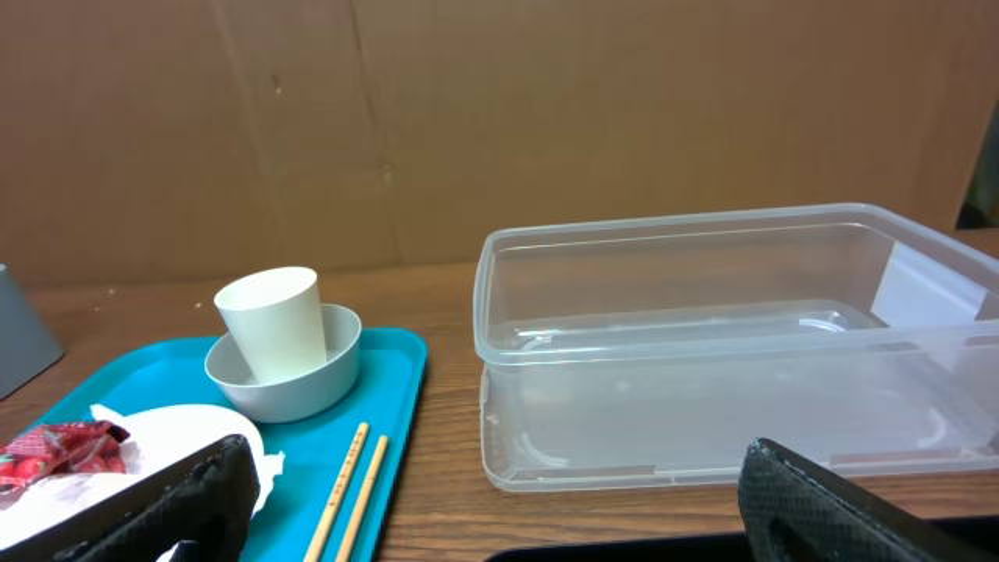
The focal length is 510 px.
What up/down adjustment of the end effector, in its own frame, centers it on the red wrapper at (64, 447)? Down by 165 mm.
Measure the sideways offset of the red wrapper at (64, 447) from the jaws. Left by 283 mm.
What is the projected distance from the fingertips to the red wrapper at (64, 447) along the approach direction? Approximately 179 mm.
